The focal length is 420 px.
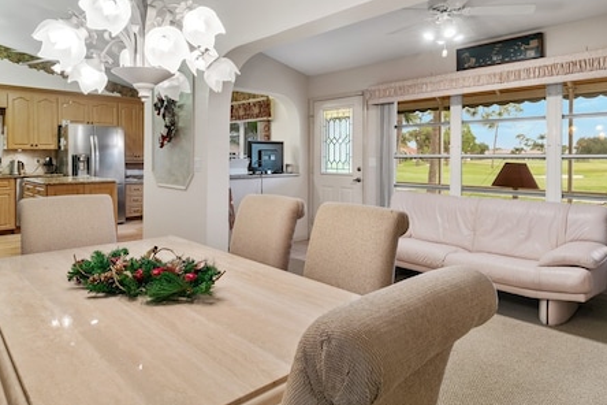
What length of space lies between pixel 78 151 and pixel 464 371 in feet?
20.4

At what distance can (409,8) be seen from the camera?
342cm

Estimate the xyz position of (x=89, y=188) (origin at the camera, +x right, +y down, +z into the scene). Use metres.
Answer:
(-2.75, -0.19, 5.31)

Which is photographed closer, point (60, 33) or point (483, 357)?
point (60, 33)

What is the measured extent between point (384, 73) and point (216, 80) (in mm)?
3616

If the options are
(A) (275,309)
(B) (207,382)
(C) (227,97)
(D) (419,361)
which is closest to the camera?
(D) (419,361)

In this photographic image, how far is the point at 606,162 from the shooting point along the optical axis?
3.80 metres

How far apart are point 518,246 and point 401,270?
124 centimetres

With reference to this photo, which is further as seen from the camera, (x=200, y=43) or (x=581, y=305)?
(x=581, y=305)

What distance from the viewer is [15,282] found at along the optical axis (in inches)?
60.9

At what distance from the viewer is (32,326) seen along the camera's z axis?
117 centimetres

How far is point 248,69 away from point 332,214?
376 centimetres

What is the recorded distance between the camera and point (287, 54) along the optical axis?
17.2ft

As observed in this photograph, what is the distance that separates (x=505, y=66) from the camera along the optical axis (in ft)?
13.2

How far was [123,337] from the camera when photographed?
3.63 ft

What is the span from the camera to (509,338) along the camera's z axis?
9.42 feet

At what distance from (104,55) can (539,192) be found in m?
4.07

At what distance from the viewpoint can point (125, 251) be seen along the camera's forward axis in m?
1.78

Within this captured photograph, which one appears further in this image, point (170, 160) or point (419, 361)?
point (170, 160)

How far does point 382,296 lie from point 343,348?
0.45 ft

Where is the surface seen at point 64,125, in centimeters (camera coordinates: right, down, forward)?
(-381, -124, 652)

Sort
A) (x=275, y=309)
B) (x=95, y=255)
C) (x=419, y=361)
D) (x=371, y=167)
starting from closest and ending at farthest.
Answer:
(x=419, y=361) → (x=275, y=309) → (x=95, y=255) → (x=371, y=167)

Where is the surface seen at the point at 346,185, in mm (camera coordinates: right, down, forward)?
(576, -244, 5660)
